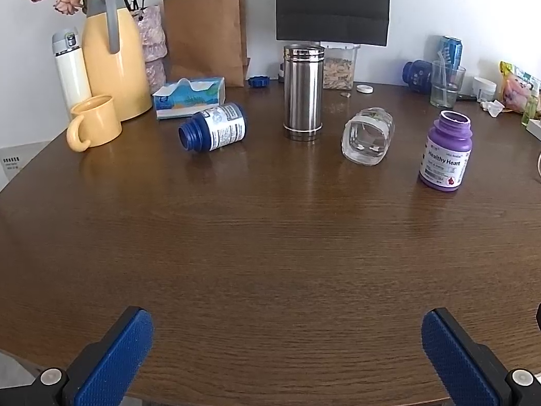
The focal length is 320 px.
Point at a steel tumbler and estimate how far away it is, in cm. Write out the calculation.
Position in the image: (303, 92)
Edges: (283, 91), (322, 91)
Apparent span = 322 - 283 = 39 px
Physical span: about 5.8 cm
Distance from the camera = focal length * physical span / apparent span = 320 * 5.8 / 39 = 47.6 cm
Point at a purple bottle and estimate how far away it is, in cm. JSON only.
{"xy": [446, 153], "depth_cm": 35.8}
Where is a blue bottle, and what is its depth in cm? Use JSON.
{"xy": [214, 129], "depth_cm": 43.9}
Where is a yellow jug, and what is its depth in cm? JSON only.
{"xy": [114, 54], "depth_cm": 50.3}
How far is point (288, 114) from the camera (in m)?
0.480
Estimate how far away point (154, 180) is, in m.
0.417
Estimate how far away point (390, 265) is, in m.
0.296
